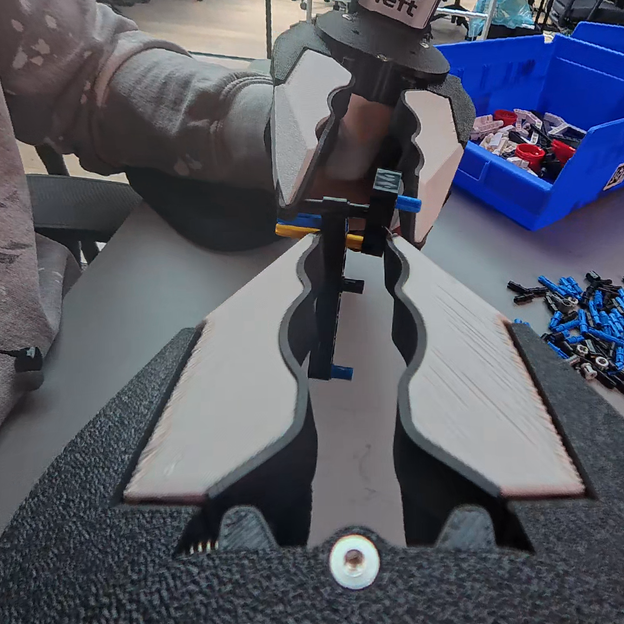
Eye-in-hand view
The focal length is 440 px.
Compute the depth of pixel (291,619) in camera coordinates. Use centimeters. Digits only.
5.0
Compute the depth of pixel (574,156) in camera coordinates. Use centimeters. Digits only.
30.2
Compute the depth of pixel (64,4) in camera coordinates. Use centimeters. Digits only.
31.3
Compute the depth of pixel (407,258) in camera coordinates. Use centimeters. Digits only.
11.6
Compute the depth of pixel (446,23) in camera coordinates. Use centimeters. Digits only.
386.9
